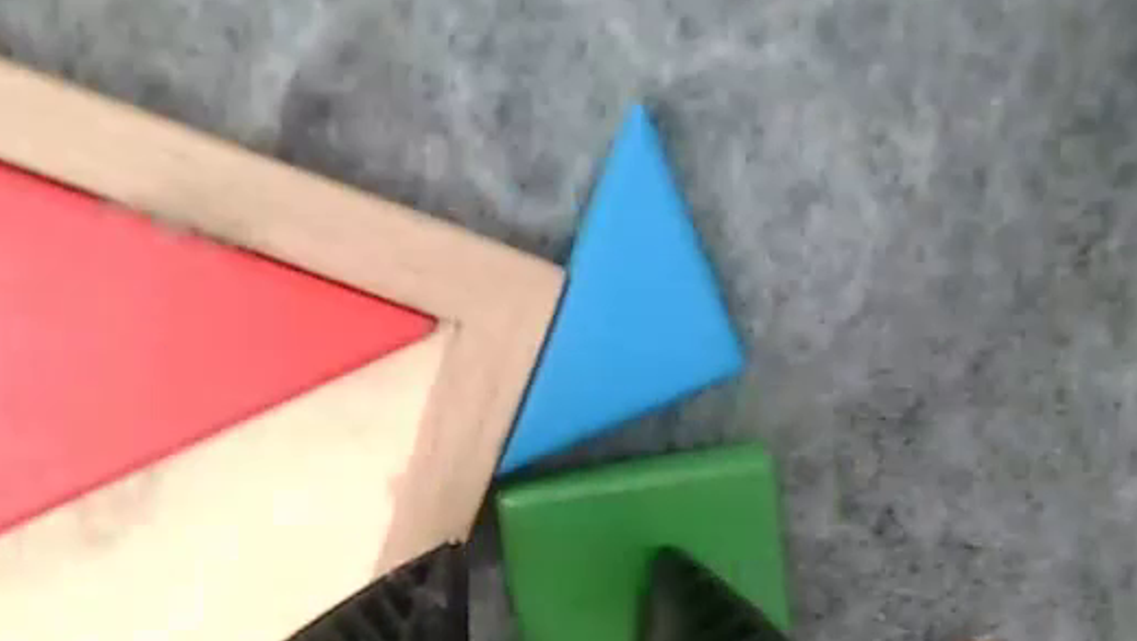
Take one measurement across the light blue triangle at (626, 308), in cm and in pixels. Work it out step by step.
Physical size ~ 2.3 cm
Edges: (565, 288), (739, 346)
Size in the image = sqrt((739 - 565)**2 + (346 - 288)**2) = 183 px
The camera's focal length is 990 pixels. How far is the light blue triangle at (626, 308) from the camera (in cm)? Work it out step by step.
Distance from the camera = focal length * physical size / size in the image = 990 * 2.3 / 183 = 12.4 cm
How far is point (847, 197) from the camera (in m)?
0.129
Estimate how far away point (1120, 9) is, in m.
0.126
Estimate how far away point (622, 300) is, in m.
0.124
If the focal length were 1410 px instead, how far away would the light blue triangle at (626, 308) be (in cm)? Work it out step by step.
Distance from the camera = focal length * physical size / size in the image = 1410 * 2.3 / 183 = 17.7 cm
